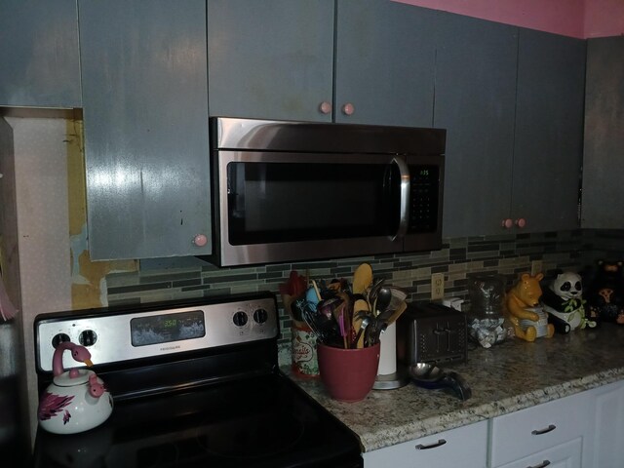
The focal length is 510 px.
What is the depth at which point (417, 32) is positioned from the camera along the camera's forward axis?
153 cm

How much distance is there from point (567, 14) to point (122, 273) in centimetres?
188

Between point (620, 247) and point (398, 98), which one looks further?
point (620, 247)

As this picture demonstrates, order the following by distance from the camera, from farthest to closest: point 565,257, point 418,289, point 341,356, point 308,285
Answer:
point 565,257
point 418,289
point 308,285
point 341,356

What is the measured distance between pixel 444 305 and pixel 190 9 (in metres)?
1.27

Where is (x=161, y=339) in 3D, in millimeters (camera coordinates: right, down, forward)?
(-434, 305, 1462)

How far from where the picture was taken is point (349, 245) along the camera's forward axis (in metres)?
1.43

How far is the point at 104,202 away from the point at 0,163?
0.22 metres

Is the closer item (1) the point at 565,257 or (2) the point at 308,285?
(2) the point at 308,285

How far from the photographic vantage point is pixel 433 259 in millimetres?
2012

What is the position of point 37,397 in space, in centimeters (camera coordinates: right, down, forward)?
(-78, 46, 144)

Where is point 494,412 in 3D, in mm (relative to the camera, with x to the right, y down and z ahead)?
(510, 499, 1417)

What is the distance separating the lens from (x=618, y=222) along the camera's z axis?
1948 mm

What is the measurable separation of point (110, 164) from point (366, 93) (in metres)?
0.72

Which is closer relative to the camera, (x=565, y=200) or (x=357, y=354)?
(x=357, y=354)

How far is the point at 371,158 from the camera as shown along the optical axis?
1.43 m

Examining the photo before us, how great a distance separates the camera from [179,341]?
1.48 metres

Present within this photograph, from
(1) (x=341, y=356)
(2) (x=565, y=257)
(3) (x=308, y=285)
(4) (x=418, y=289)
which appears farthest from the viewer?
(2) (x=565, y=257)

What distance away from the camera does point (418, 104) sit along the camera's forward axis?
155cm

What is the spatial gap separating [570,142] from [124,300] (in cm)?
166

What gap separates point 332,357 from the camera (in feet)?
4.49

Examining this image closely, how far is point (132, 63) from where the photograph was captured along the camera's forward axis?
1.18 metres

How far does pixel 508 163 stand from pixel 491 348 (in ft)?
2.22
